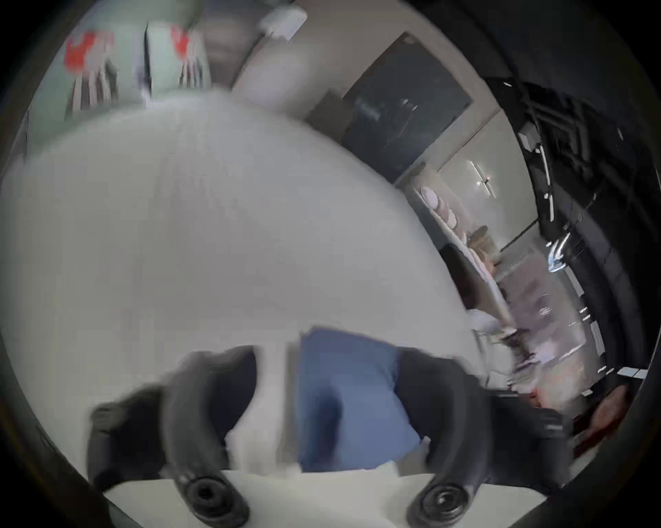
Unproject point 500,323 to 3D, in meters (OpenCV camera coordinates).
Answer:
(2.455, 0.862, 2.057)

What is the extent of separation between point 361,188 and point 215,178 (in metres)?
0.57

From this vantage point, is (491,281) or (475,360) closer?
(475,360)

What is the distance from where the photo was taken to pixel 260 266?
23.6cm

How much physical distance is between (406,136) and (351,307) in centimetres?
298.9

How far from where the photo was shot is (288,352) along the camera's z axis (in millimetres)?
191

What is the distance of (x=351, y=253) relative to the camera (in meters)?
0.39

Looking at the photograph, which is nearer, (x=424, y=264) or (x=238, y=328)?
(x=238, y=328)

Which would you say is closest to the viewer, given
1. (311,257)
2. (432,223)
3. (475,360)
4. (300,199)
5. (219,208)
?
(219,208)

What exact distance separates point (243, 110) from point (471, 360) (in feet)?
4.22

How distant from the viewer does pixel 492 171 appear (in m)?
2.56

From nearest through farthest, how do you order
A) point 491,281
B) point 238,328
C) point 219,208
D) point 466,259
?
point 238,328 < point 219,208 < point 466,259 < point 491,281

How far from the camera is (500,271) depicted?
482.0 centimetres

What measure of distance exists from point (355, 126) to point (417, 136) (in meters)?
0.94

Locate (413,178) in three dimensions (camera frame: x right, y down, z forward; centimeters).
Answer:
(126.4, -131.6, 265.4)

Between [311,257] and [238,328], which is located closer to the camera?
[238,328]

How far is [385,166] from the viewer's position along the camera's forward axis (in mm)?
2694

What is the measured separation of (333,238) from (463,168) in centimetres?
353.7

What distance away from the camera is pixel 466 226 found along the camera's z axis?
3.28 m

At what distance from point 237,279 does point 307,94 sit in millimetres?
2667

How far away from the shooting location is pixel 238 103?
64.8 cm

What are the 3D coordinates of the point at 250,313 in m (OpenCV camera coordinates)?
(-0.084, 0.053, 0.192)

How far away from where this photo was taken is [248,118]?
1.828 ft
